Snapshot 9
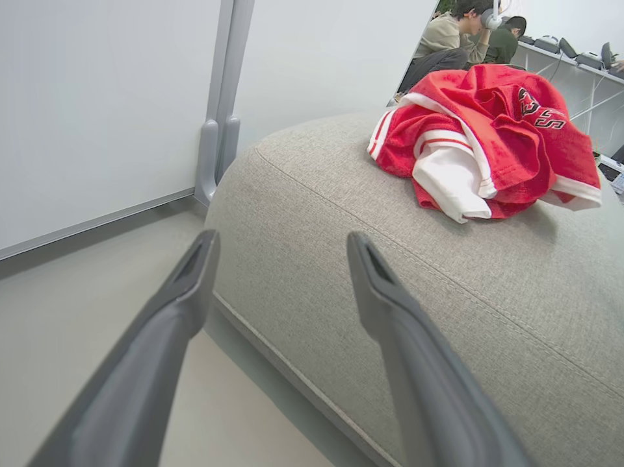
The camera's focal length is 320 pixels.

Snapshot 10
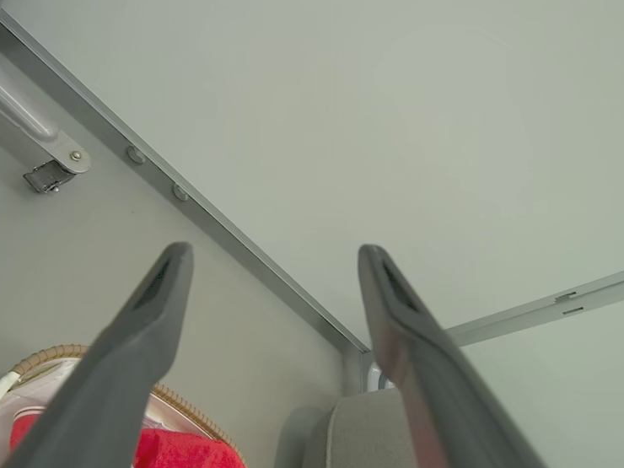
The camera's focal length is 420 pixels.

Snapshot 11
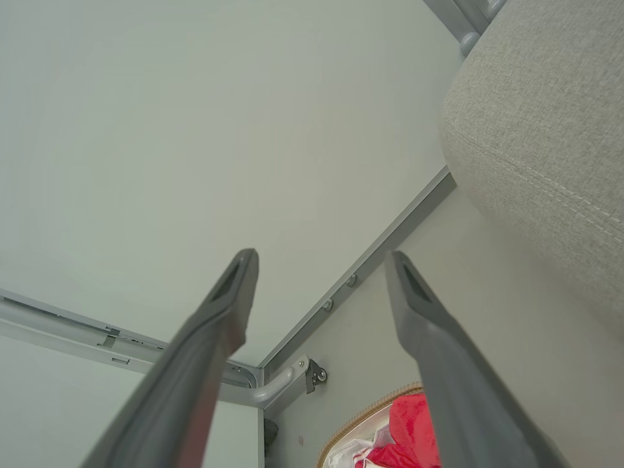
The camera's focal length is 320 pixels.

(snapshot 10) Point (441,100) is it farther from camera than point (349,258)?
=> no
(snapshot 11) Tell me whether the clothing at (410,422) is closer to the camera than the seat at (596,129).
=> no
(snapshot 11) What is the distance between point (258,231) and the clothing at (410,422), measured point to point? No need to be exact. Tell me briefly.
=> Looks like 46 cm.
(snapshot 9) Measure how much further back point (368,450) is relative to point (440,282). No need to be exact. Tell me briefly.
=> Point (368,450) is farther by 10 cm.
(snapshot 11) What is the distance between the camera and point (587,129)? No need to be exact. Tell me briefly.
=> That's 19 cm.
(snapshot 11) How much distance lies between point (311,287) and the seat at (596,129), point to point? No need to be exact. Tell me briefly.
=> Looks like 68 cm.
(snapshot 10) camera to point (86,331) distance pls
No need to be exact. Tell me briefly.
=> 51 cm from the camera.
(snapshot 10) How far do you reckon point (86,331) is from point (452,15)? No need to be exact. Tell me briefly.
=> Around 60 cm.
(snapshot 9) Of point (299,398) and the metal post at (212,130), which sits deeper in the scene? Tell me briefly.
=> I'd go with the metal post at (212,130).
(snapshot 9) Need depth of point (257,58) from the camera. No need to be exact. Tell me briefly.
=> Close to 62 cm.
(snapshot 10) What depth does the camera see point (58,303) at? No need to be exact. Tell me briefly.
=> Looks like 49 cm.
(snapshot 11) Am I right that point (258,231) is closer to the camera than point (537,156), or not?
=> no
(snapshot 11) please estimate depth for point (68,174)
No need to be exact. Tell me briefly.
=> 57 cm.
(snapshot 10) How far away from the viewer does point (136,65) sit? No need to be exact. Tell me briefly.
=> Its depth is about 55 cm.
